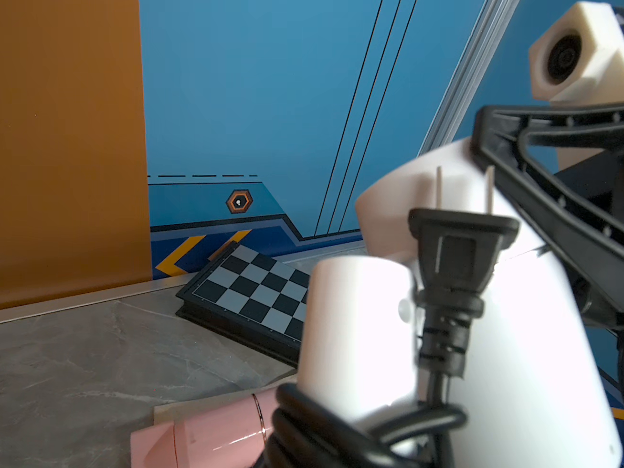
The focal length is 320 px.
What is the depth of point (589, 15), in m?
0.145
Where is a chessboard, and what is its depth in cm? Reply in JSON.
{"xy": [244, 298], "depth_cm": 48.9}
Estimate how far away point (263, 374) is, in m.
0.451
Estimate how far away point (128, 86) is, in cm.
35.9
